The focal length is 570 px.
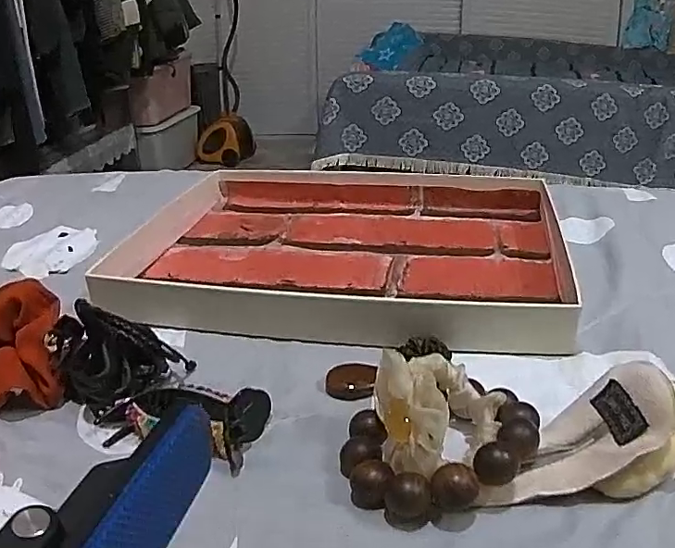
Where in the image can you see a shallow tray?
(341, 319)

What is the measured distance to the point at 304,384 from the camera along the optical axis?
31.6 centimetres

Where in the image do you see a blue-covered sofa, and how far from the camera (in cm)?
(554, 118), 150.5 cm

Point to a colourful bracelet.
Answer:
(218,437)

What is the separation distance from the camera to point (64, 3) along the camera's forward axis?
5.825 ft

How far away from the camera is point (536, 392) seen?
0.952 ft

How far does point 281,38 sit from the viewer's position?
3.459m

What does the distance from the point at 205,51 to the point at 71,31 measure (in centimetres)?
180.3

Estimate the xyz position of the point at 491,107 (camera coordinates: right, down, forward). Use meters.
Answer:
(0.426, -0.471, 1.528)

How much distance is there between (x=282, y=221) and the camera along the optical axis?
0.529 meters

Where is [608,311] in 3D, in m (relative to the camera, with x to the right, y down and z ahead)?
(0.177, 0.026, 0.347)

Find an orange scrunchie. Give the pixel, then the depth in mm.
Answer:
[12, 354], 293 mm

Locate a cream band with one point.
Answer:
(618, 442)

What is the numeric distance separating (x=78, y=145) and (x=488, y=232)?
225.4cm

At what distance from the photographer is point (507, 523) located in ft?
0.703

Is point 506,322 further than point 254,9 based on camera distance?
No

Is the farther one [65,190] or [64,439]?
[65,190]

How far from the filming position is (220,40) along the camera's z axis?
344.5cm

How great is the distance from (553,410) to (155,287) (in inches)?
9.98

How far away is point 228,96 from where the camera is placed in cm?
339.2

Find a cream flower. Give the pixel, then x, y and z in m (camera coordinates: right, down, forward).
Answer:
(433, 447), at (0.037, 0.071, 0.223)

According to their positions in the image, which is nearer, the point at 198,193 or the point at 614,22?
the point at 198,193

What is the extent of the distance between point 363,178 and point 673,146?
1.357 m
